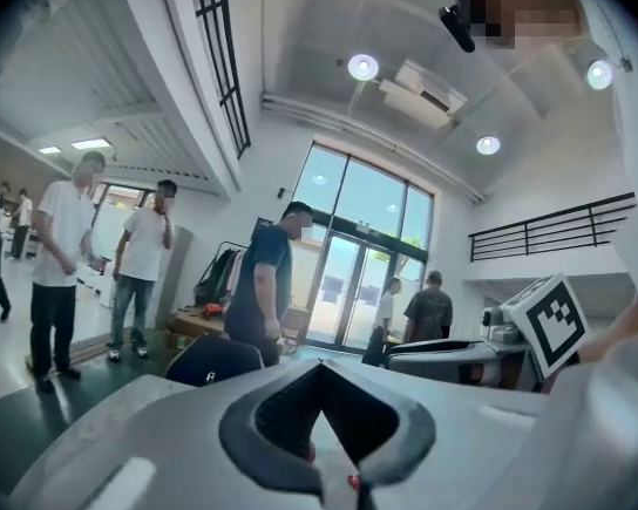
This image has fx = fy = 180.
* **more distant: point (233,185) or point (283,117):** Point (283,117).
* **3D distance between point (360,294) and point (191,218):** 3.61m.
* **point (360,294) camera depth:** 3.54m.
* **dist point (283,117) to point (412,251):** 4.27m.
